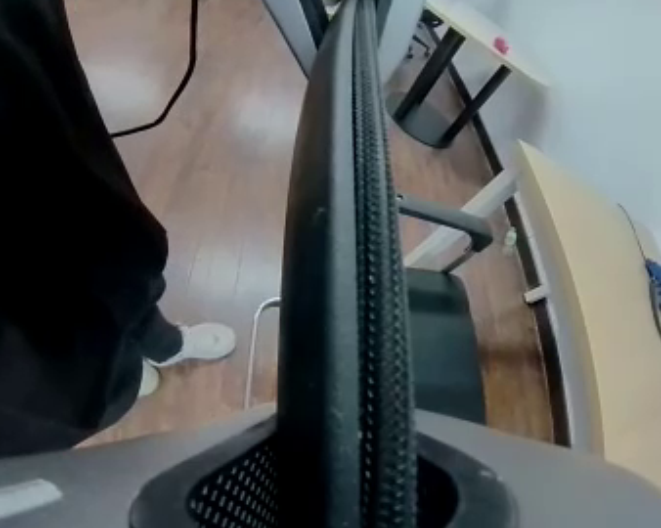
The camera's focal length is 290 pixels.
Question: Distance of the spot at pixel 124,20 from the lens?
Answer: 1.47 meters.

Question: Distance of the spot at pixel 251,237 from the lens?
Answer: 1.14 meters.

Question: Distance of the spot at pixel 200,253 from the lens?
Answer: 1.05 meters.

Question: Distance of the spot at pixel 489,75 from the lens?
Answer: 2.10 meters.

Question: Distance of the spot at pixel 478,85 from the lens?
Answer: 2.25 meters.

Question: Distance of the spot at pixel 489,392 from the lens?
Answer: 1.26 meters.

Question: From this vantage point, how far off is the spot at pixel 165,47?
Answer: 1.46 meters.

